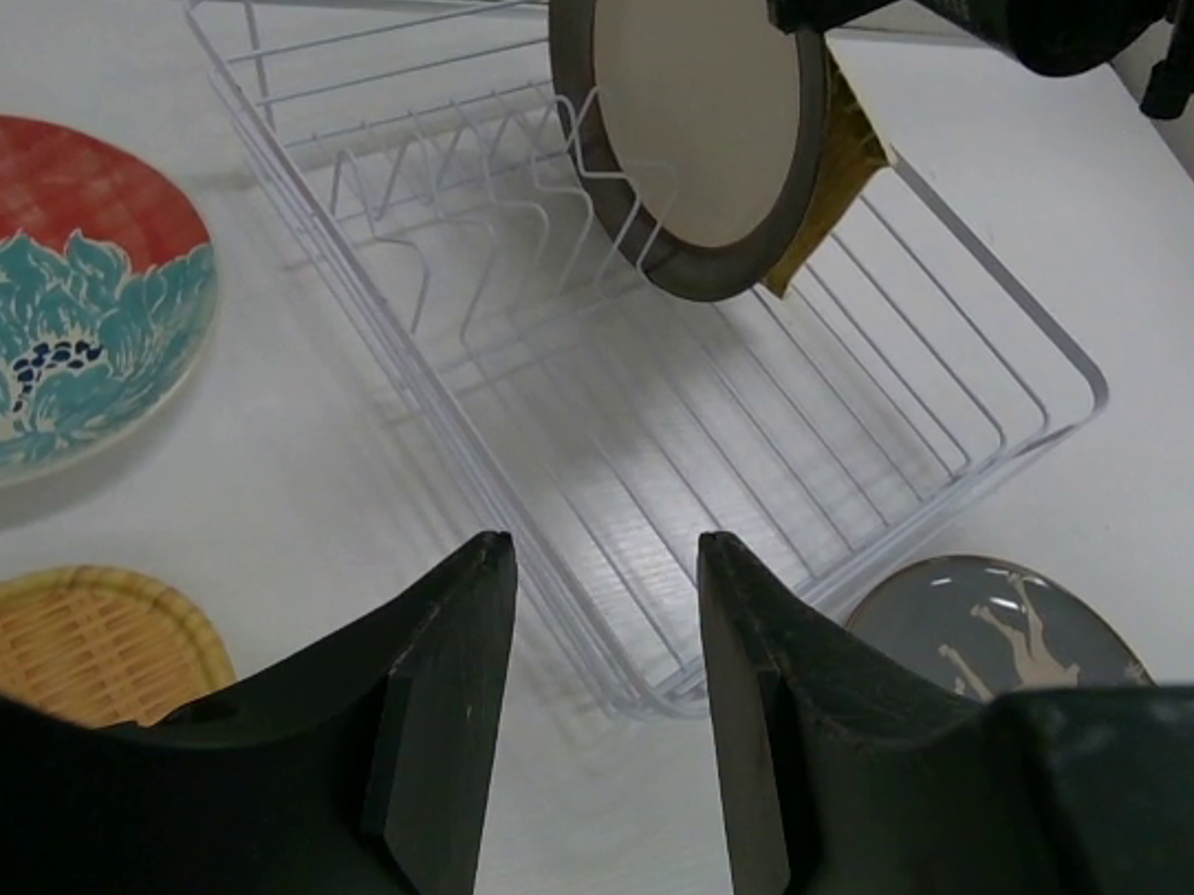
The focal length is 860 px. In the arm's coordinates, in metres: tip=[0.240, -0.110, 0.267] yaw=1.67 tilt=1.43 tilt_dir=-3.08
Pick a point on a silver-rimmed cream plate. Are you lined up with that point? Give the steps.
Silver-rimmed cream plate: pixel (686, 109)
Going straight down, the gripper lands at: (463, 793)
Error right in the image ≈ 0.069 m
Error up in the image ≈ 0.305 m
Image right, in the arm's axes = (cos(yaw), sin(yaw)) = (cos(1.67), sin(1.67)) = (-0.099, 0.995)
Image up, in the arm's axes = (-sin(yaw), cos(yaw)) = (-0.995, -0.099)
Move = error right * image right + error up * image up = 0.069 * (-0.099, 0.995) + 0.305 * (-0.995, -0.099) = (-0.310, 0.038) m
Goal = tip + move = (0.240, -0.110) + (-0.310, 0.038) = (-0.070, -0.072) m
Length of the move = sqrt((-0.310)^2 + 0.038^2) = 0.312 m
Lined up (within 0.02 m)? 0.312 >= 0.02, so no
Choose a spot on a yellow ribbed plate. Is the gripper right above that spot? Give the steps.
Yellow ribbed plate: pixel (840, 175)
Going straight down, the gripper lands at: (463, 793)
Error right in the image ≈ 0.146 m
Error up in the image ≈ 0.271 m
Image right, in the arm's axes = (cos(yaw), sin(yaw)) = (cos(1.67), sin(1.67)) = (-0.099, 0.995)
Image up, in the arm's axes = (-sin(yaw), cos(yaw)) = (-0.995, -0.099)
Move = error right * image right + error up * image up = 0.146 * (-0.099, 0.995) + 0.271 * (-0.995, -0.099) = (-0.284, 0.118) m
Goal = tip + move = (0.240, -0.110) + (-0.284, 0.118) = (-0.044, 0.008) m
Length of the move = sqrt((-0.284)^2 + 0.118^2) = 0.308 m
Lined up (within 0.02 m)? 0.308 >= 0.02, so no
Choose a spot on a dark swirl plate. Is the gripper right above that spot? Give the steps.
Dark swirl plate: pixel (983, 627)
Going straight down, the gripper lands at: (463, 793)
Error right in the image ≈ 0.271 m
Error up in the image ≈ 0.093 m
Image right, in the arm's axes = (cos(yaw), sin(yaw)) = (cos(1.67), sin(1.67)) = (-0.099, 0.995)
Image up, in the arm's axes = (-sin(yaw), cos(yaw)) = (-0.995, -0.099)
Move = error right * image right + error up * image up = 0.271 * (-0.099, 0.995) + 0.093 * (-0.995, -0.099) = (-0.119, 0.260) m
Goal = tip + move = (0.240, -0.110) + (-0.119, 0.260) = (0.121, 0.150) m
Length of the move = sqrt((-0.119)^2 + 0.260^2) = 0.286 m
Lined up (within 0.02 m)? 0.286 >= 0.02, so no
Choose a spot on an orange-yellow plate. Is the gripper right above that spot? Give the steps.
Orange-yellow plate: pixel (58, 627)
Going straight down, the gripper lands at: (463, 793)
Error right in the image ≈ -0.169 m
Error up in the image ≈ 0.053 m
Image right, in the arm's axes = (cos(yaw), sin(yaw)) = (cos(1.67), sin(1.67)) = (-0.099, 0.995)
Image up, in the arm's axes = (-sin(yaw), cos(yaw)) = (-0.995, -0.099)
Move = error right * image right + error up * image up = -0.169 * (-0.099, 0.995) + 0.053 * (-0.995, -0.099) = (-0.036, -0.173) m
Goal = tip + move = (0.240, -0.110) + (-0.036, -0.173) = (0.204, -0.283) m
Length of the move = sqrt((-0.036)^2 + (-0.173)^2) = 0.177 m
Lined up (within 0.02 m)? 0.177 >= 0.02, so no
